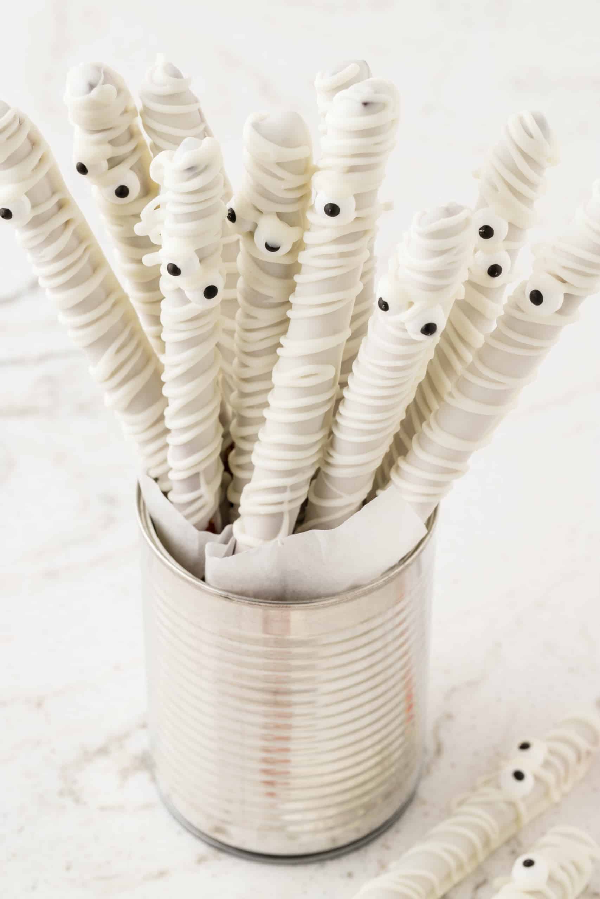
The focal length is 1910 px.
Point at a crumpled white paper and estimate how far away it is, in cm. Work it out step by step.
Location: (290, 553)
Edges: (166, 550), (423, 537)
Apparent span = √((423 - 166)² + (550 - 537)²) = 257 px
True span ≈ 6.8 cm
Depth = focal length · true span / apparent span = 1910 · 6.8 / 257 = 50.5 cm
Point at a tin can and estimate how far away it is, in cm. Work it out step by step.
Location: (286, 706)
Edges: (146, 644), (418, 765)
Apparent span = √((418 - 146)² + (765 - 644)²) = 298 px
True span ≈ 8.3 cm
Depth = focal length · true span / apparent span = 1910 · 8.3 / 298 = 53.2 cm
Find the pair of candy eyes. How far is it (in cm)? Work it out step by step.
Location: (119, 188)
Edges: (75, 166), (137, 193)
Apparent span = √((137 - 75)² + (193 - 166)²) = 68 px
True span ≈ 1.7 cm
Depth = focal length · true span / apparent span = 1910 · 1.7 / 68 = 47.8 cm
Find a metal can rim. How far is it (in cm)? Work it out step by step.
Location: (255, 602)
Edges: (152, 551), (408, 564)
Apparent span = √((408 - 152)² + (564 - 551)²) = 256 px
True span ≈ 6.9 cm
Depth = focal length · true span / apparent span = 1910 · 6.9 / 256 = 51.5 cm
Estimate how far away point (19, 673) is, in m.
0.617
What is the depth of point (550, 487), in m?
0.701
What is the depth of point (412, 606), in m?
0.529
